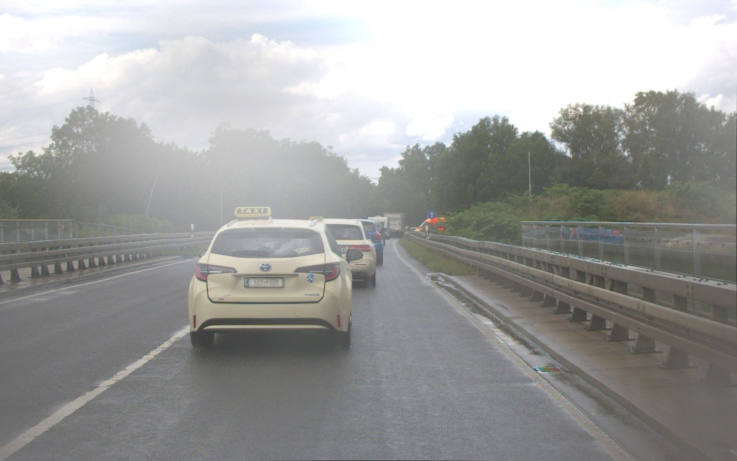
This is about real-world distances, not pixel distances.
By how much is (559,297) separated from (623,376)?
8.37m

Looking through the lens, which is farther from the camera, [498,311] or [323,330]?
[498,311]

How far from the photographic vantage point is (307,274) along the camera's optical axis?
44.4ft

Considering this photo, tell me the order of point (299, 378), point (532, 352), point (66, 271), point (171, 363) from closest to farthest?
point (299, 378)
point (171, 363)
point (532, 352)
point (66, 271)

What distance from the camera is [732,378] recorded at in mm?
10401

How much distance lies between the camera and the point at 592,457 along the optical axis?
825 cm

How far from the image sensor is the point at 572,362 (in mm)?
13190

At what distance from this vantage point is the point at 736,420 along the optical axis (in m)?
9.01

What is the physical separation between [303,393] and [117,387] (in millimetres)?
1639

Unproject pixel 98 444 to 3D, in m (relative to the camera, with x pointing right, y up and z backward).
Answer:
(-1.76, -1.42, -8.65)

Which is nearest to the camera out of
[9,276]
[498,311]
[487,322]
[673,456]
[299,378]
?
[673,456]

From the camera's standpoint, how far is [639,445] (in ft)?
28.6

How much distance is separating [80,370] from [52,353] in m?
1.55

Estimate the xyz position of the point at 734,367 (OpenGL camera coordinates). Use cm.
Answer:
(250, -95, -893)

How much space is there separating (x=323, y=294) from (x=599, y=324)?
15.2ft

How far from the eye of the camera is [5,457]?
8.15m

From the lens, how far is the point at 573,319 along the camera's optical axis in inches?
696

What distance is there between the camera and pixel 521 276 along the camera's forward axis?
22288 millimetres

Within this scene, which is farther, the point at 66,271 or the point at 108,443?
the point at 66,271

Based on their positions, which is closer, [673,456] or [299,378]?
[673,456]

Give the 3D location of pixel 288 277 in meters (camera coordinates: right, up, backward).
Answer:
(-0.80, -0.52, -13.48)

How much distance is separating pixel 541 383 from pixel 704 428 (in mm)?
3062

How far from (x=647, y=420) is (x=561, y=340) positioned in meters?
5.42
